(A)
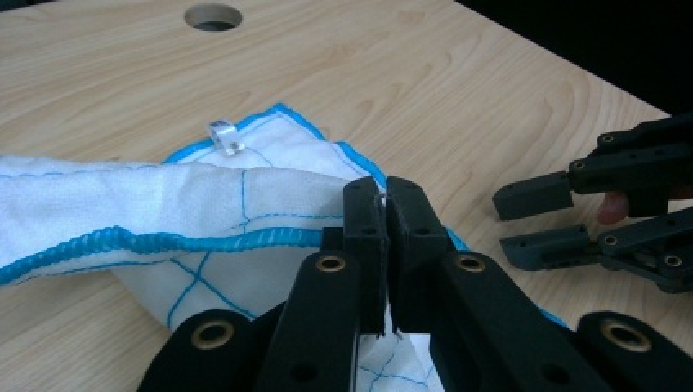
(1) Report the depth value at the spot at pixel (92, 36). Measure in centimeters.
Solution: 27.5 centimetres
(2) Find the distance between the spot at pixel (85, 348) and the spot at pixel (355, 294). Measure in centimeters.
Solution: 14.9 centimetres
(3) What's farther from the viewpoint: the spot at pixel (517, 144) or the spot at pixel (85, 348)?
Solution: the spot at pixel (517, 144)
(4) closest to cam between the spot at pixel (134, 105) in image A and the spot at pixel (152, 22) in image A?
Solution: the spot at pixel (134, 105) in image A
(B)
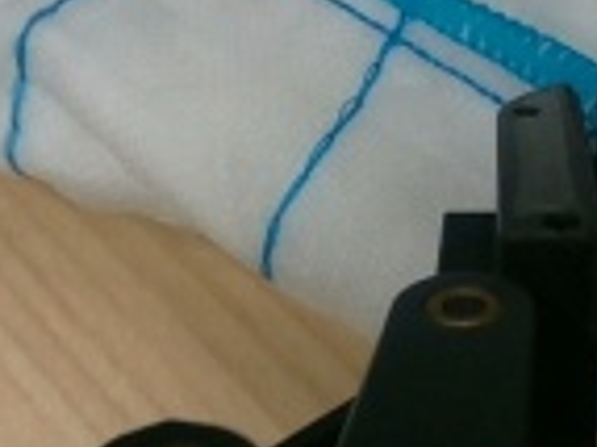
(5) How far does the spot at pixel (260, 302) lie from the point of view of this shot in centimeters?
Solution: 15.3 centimetres
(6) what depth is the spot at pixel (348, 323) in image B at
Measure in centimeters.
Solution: 13.5 centimetres
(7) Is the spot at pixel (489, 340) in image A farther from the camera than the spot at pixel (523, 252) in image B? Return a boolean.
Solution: false
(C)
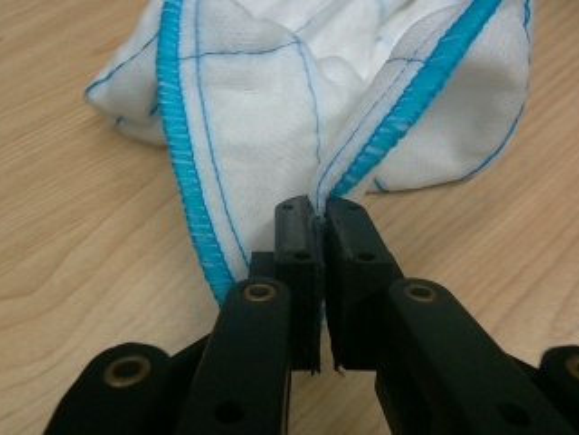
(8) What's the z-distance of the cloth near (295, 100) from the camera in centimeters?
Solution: 13.0 centimetres
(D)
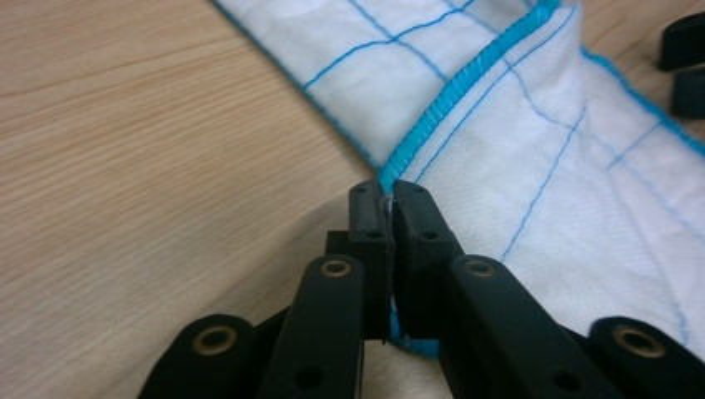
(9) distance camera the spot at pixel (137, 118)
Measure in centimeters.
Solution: 12.0 centimetres
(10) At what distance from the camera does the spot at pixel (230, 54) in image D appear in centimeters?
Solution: 14.0 centimetres
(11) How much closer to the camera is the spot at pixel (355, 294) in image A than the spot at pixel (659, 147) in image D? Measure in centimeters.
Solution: 9.4 centimetres
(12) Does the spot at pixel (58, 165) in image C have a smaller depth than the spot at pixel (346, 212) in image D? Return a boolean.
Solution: false
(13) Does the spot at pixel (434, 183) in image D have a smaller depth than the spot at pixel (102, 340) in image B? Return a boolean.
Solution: true
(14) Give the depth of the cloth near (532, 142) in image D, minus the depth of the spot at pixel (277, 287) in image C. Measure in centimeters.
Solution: 6.3 centimetres
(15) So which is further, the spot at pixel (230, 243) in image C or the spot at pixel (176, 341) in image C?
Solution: the spot at pixel (176, 341) in image C
